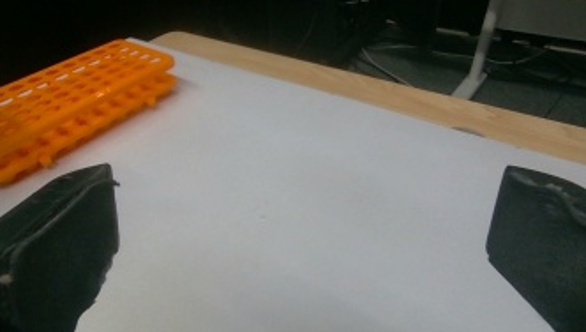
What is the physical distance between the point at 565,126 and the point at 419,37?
4.722 feet

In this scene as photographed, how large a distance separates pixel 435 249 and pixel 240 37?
1584mm

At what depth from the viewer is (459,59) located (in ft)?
6.210

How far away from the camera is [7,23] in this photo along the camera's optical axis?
87.7 cm

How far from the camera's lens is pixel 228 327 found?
0.247 meters

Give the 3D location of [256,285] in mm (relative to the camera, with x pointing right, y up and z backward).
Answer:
(-26, -84, -270)

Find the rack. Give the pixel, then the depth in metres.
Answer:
(66,101), 0.385 metres

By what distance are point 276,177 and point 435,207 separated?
13.7cm

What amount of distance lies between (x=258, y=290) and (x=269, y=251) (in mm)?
33

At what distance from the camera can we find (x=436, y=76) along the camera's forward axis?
1778mm

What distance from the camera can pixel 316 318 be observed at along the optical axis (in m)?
0.251

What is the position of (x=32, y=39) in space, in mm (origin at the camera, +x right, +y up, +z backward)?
(-684, 332, -944)

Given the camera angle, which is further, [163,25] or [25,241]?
[163,25]

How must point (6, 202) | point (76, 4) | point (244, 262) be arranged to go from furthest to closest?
point (76, 4) > point (6, 202) > point (244, 262)

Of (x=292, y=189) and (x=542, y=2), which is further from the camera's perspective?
(x=542, y=2)

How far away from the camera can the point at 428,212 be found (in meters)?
0.319

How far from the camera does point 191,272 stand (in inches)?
10.95

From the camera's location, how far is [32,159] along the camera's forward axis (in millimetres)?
358
